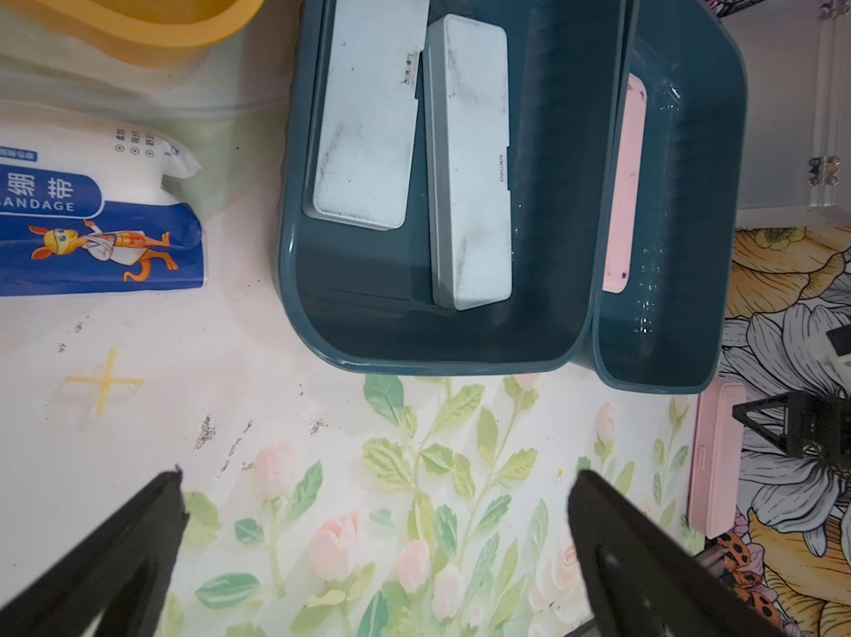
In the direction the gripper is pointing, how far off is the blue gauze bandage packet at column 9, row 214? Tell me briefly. 9.0cm or so.
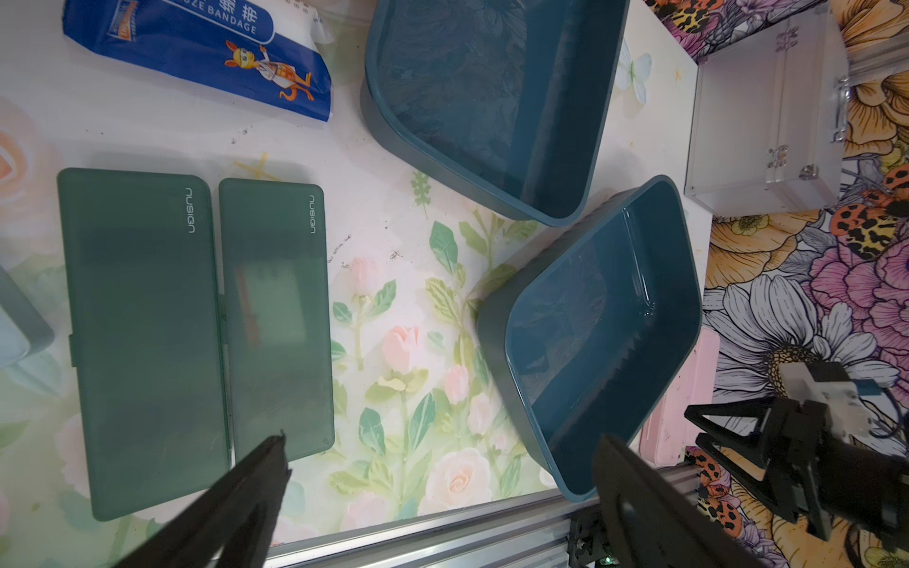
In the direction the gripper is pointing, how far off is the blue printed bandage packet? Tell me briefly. 18.3cm or so.
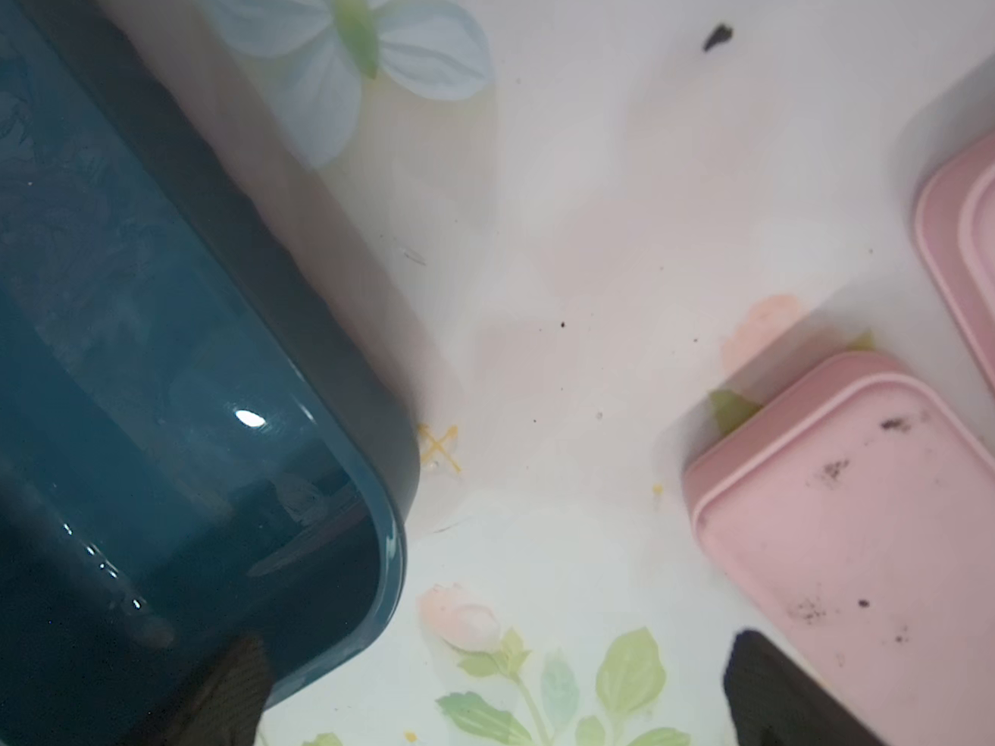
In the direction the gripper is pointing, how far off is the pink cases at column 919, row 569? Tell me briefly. 6.5cm or so.
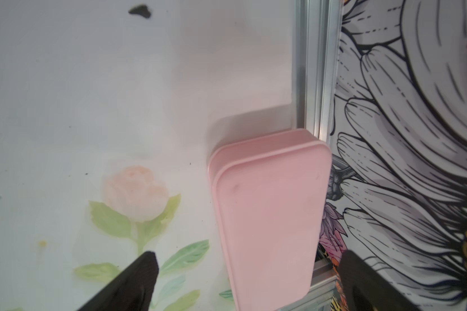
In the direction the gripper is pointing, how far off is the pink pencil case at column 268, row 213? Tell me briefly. 4.5cm or so.
